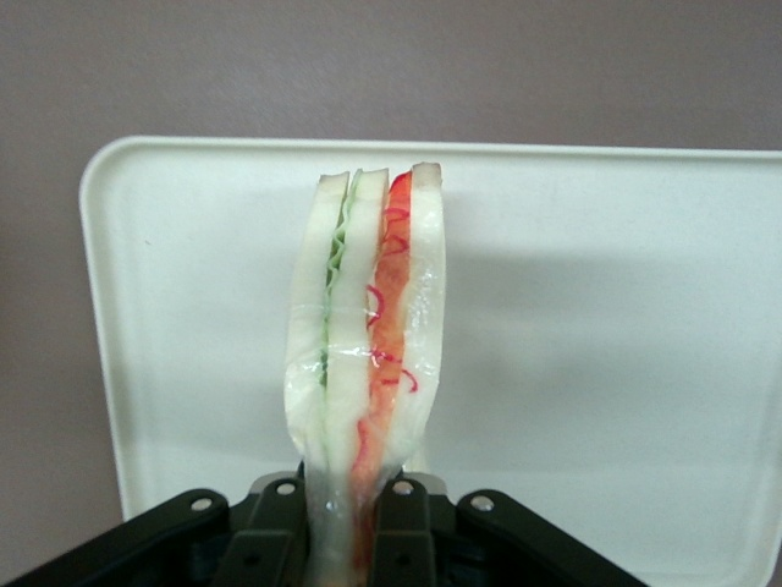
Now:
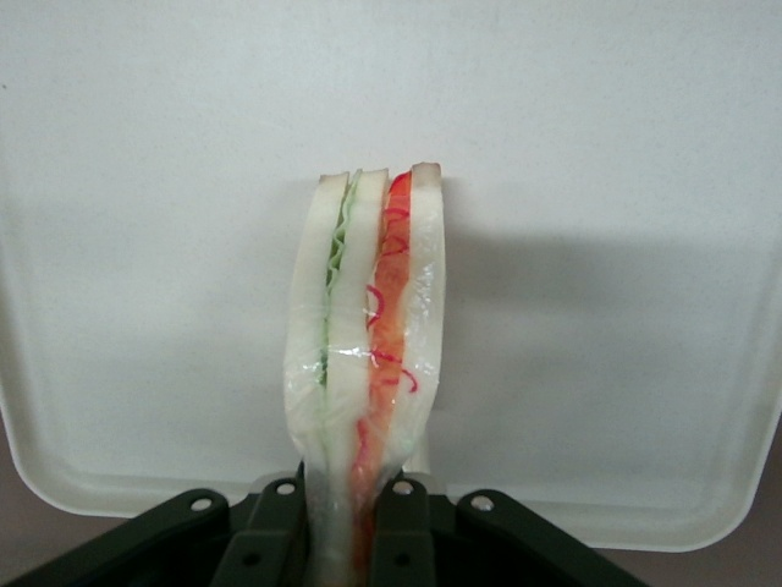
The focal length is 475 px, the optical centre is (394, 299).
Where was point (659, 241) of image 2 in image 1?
[688, 355]
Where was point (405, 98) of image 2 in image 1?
[482, 249]
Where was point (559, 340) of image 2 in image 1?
[606, 436]
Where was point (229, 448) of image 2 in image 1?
hidden
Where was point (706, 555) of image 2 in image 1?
out of view
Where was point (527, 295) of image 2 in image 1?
[580, 400]
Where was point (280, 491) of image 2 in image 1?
on the gripper
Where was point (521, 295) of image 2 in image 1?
[575, 400]
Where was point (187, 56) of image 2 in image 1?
[304, 218]
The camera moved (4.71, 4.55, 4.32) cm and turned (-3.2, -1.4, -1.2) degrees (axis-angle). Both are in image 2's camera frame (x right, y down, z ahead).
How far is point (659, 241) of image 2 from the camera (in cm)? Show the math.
In image 1: (688, 355)
Lens distortion: small
Without the rotation = (688, 355) rotated by (3.2, 1.4, 1.2) degrees = (702, 335)
Disparity in y = 335 - 241 = 94 px
Pixels from centre = 335 - 299 = 36 px
Depth = (focal length * move down - pixels from centre * move ahead) / disparity = (475 * 4.55 - 36 * 4.32) / 94 = (2161.25 - 155.52) / 94 = 2005.73 / 94 = 21.3 cm
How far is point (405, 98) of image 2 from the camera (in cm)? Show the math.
In image 1: (482, 249)
Lens distortion: small
Without the rotation = (482, 249) rotated by (3.2, 1.4, 1.2) degrees = (496, 224)
Disparity in y = 224 - 98 = 126 px
Pixels from centre = 224 - 299 = -75 px
Depth = (focal length * move down - pixels from centre * move ahead) / disparity = (475 * 4.55 - (-75) * 4.32) / 126 = (2161.25 - (-324)) / 126 = 2485.25 / 126 = 19.7 cm
